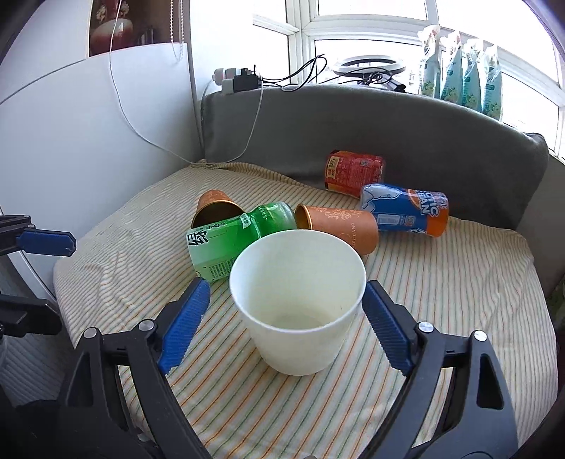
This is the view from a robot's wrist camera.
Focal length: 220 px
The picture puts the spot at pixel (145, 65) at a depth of 13.9 inches.
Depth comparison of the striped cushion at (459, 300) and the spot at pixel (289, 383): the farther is the striped cushion at (459, 300).
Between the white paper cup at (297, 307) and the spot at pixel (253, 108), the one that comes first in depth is the white paper cup at (297, 307).
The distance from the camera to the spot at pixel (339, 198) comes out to 14.3 inches.
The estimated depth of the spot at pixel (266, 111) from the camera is 16.4 inches.
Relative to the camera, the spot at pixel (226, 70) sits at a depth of 17.3 inches.
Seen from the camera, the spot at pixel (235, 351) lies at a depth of 6.2 inches.
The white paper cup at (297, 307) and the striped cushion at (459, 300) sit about 7.2 inches from each other.
